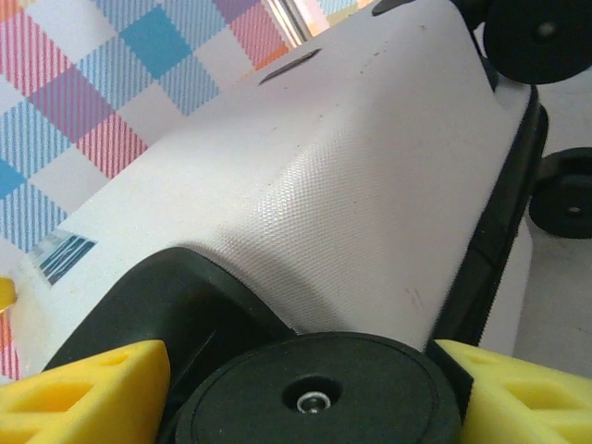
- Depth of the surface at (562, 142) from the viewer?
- 36.0 cm.
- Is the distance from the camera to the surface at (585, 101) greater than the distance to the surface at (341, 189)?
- Yes.
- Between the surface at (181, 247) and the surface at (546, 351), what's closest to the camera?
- The surface at (181, 247).
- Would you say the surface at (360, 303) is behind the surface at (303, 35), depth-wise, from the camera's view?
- No.
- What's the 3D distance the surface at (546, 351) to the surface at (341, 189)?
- 21.9 cm.
